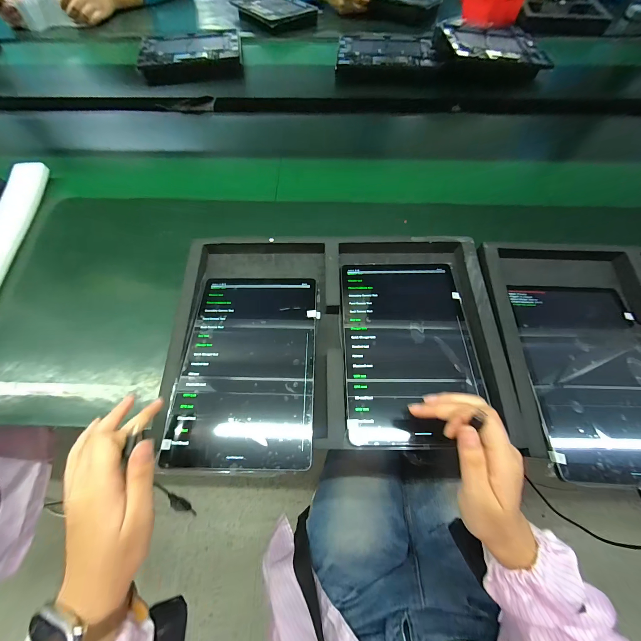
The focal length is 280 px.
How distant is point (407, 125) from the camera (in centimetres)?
104.0

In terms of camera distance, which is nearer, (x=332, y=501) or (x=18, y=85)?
(x=332, y=501)

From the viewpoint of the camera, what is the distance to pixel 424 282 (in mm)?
415

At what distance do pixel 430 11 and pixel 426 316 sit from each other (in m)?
1.022

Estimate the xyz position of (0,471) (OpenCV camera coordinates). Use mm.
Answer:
(-639, 302, 560)

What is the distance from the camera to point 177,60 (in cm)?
70.6

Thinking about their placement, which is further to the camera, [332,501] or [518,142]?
[518,142]

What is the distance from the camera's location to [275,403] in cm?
33.2

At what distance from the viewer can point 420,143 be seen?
1104 mm

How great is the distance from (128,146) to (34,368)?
113.4cm

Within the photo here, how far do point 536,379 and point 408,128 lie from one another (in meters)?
1.064

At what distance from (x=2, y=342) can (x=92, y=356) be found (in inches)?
5.80

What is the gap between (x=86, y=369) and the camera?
39.3 centimetres

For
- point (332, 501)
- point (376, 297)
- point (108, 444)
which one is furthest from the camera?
point (332, 501)

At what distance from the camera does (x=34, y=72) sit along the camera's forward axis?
84.5cm

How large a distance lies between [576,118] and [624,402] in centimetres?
91.8

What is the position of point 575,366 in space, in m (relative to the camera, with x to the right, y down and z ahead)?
(0.323, 0.058, 0.354)

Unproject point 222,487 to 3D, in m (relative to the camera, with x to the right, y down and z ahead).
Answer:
(-0.333, 0.571, 0.955)

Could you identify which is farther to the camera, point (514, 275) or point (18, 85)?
point (18, 85)

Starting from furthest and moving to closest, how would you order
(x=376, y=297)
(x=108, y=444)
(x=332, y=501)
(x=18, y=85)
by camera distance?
(x=18, y=85)
(x=332, y=501)
(x=376, y=297)
(x=108, y=444)

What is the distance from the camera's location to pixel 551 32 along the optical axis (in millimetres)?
801

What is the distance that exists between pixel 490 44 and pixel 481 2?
178 millimetres

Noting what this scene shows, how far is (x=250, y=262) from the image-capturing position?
446 millimetres
